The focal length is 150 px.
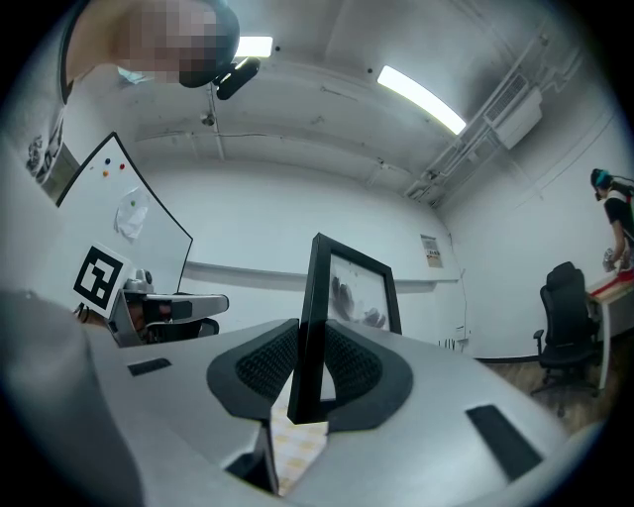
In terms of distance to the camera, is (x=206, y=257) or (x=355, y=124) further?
(x=355, y=124)

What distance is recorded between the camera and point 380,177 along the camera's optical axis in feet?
7.043

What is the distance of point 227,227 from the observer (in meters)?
1.405

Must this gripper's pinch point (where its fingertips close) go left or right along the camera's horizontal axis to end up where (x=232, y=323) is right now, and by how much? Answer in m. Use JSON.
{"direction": "left", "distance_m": 0.760}

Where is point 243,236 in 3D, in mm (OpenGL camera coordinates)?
(-730, 125, -1405)

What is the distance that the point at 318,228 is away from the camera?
1.644 meters

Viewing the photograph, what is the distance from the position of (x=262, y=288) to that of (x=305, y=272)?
45.4 centimetres

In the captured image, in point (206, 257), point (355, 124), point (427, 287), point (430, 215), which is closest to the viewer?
point (206, 257)

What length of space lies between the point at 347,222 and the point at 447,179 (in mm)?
2143

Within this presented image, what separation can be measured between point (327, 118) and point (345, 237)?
1.555 meters

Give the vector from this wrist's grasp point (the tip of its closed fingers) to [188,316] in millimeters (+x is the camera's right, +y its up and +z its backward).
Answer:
(-131, -21, -18)

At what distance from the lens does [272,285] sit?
4.631ft

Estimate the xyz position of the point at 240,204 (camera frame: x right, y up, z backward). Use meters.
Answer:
(-0.858, 0.500, -1.546)

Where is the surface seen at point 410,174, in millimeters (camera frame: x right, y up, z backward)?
(1454, 1139, -1935)

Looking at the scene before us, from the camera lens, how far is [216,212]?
4.726 feet

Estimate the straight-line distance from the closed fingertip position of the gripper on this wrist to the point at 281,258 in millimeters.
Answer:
1339

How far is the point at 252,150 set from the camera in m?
1.749

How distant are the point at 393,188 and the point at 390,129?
992 millimetres

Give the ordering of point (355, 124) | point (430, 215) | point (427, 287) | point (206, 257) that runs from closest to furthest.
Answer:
point (206, 257) → point (355, 124) → point (427, 287) → point (430, 215)

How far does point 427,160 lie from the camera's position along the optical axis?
190.2 centimetres

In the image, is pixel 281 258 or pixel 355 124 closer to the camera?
pixel 281 258

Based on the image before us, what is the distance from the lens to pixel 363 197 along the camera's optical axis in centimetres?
204.7

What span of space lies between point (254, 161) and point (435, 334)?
3.541 m

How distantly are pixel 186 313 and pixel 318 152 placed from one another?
2205 mm

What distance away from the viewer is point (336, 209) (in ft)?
5.978

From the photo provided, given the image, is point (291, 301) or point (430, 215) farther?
point (430, 215)

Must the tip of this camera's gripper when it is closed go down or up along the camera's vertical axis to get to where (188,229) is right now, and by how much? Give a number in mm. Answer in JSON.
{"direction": "up", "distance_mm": 258}
